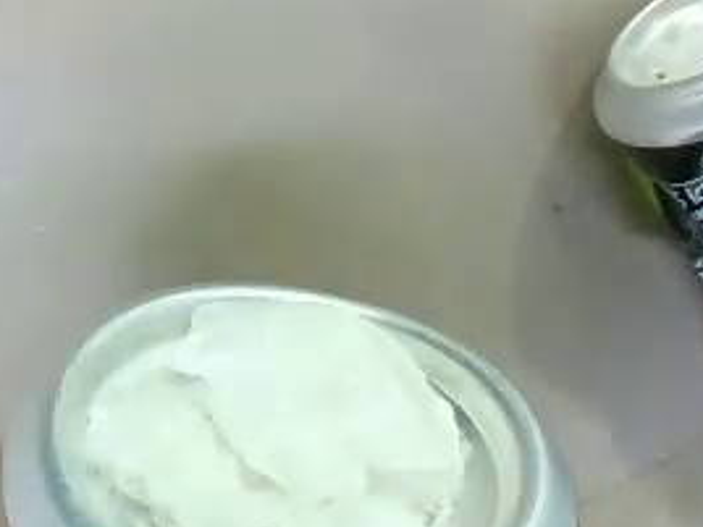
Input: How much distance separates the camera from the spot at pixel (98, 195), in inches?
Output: 5.6 inches
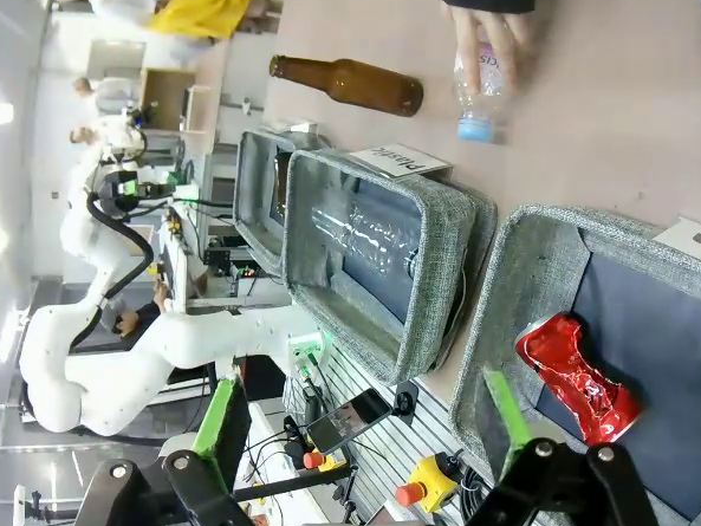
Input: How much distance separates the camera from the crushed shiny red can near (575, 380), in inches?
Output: 11.5 inches
